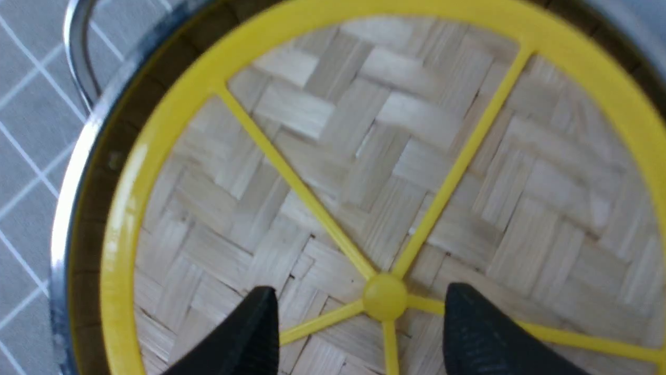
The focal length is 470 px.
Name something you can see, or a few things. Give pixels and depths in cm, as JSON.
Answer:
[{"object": "hub", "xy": [384, 296], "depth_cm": 18.4}]

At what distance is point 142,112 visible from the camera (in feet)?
0.72

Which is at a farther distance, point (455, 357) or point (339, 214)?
point (339, 214)

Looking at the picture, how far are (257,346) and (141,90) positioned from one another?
0.16 m

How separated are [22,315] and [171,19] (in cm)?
20.8

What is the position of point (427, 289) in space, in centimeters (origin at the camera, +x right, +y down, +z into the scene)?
(3.7, 4.0, 18.4)

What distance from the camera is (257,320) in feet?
0.32

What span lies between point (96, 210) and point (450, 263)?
0.15 metres

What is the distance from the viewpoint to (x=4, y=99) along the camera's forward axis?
1.120 feet

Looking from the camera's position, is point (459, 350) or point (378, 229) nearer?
point (459, 350)

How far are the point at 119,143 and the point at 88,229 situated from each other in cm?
4.0

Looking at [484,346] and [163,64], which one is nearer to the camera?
[484,346]

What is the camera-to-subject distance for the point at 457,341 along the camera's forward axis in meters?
0.10

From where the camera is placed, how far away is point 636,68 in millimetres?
191

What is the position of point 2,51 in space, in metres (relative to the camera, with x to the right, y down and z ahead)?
(-0.237, -0.098, 0.348)

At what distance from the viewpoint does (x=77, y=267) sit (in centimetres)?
20.4

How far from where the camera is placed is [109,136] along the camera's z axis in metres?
0.21

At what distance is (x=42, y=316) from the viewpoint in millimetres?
290
